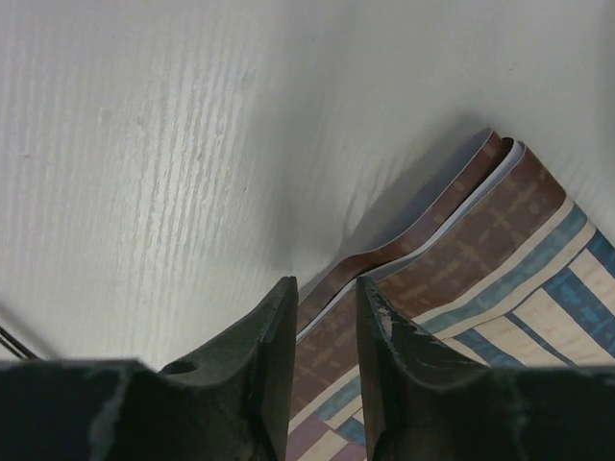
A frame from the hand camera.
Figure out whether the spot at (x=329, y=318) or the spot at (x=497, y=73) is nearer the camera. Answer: the spot at (x=497, y=73)
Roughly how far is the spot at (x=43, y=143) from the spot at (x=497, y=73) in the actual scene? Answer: approximately 15.2cm
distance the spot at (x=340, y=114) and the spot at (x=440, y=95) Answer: approximately 3.5cm
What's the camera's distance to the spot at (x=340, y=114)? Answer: approximately 14.0cm
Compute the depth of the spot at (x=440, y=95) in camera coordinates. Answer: approximately 13.8cm
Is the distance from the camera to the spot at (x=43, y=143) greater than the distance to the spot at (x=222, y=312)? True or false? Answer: false
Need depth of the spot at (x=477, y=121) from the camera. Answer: approximately 14.2cm
